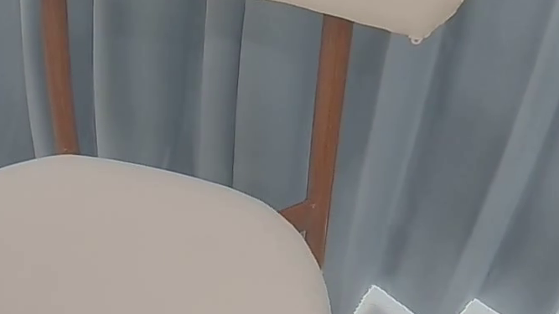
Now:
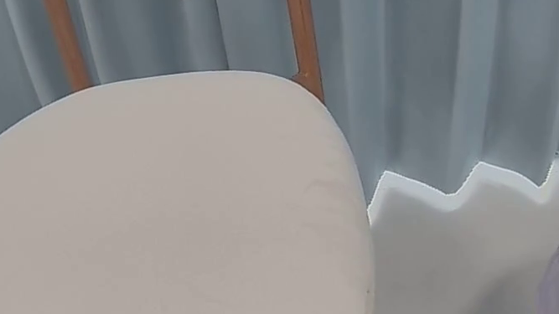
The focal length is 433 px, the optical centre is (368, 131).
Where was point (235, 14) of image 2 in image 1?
[256, 98]
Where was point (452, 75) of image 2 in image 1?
[474, 218]
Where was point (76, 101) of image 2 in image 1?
[48, 173]
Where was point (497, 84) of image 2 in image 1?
[517, 228]
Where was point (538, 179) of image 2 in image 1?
out of view
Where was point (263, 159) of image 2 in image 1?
out of view
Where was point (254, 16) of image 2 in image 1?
[277, 105]
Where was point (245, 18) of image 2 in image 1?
[267, 106]
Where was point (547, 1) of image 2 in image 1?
out of view
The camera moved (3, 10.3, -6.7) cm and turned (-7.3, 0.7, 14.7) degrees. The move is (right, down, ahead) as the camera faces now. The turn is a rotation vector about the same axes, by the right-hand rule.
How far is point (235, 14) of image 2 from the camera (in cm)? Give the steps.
Same point in image 1: (256, 98)
Lens distortion: too large to triangulate
Depth ~ 63.6 cm
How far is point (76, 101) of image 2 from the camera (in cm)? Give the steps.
Same point in image 1: (48, 173)
Lens distortion: too large to triangulate
Depth ~ 42.0 cm
